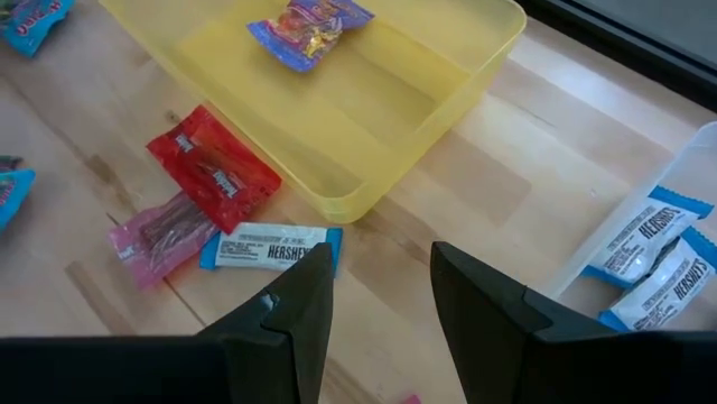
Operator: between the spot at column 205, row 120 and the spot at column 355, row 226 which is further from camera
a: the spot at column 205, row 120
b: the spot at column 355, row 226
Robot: a
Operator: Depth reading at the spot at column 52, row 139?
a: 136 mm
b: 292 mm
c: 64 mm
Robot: b
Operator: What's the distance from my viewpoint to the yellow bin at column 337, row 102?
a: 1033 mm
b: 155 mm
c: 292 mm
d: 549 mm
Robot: c
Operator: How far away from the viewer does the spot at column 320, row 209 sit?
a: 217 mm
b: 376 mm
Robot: a
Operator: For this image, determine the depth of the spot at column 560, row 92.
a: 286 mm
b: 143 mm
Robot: a
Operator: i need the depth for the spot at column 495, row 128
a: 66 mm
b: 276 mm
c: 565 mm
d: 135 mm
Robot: b
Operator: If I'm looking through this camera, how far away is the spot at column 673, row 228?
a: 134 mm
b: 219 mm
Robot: b
